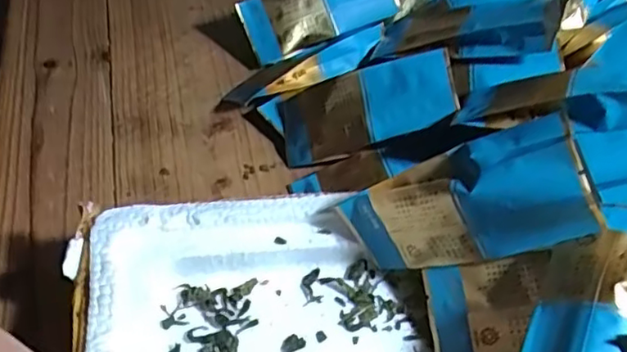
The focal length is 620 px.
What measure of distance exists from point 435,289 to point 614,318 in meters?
0.099

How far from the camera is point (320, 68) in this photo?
19.20 inches

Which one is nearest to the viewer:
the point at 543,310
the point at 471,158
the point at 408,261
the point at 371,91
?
the point at 543,310

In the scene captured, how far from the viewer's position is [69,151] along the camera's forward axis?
17.43 inches

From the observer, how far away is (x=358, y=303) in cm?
36.3

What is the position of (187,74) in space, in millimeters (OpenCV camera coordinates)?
(-107, -86, 529)

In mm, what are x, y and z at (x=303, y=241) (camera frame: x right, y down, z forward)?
(-6, 39, 365)

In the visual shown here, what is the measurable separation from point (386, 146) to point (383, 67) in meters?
0.057

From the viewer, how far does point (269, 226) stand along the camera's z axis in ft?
1.198

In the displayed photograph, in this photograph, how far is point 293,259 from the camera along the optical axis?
0.365 m

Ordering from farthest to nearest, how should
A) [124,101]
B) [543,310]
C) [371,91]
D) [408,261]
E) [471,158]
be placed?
[124,101] → [371,91] → [408,261] → [471,158] → [543,310]

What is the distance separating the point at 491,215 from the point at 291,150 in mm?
187

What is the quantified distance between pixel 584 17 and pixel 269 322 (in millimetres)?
348

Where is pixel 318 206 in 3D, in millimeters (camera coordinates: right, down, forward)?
(3, 18, 371)

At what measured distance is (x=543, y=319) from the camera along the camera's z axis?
0.961ft

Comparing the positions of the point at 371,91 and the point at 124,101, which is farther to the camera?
the point at 124,101

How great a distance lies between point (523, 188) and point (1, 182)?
330 mm

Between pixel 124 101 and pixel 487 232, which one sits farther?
pixel 124 101

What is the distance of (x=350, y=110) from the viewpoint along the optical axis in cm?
44.4

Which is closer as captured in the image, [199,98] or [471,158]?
[471,158]

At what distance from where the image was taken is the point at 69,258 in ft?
1.055

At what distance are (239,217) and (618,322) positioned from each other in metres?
0.202

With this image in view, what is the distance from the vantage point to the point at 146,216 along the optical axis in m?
0.345
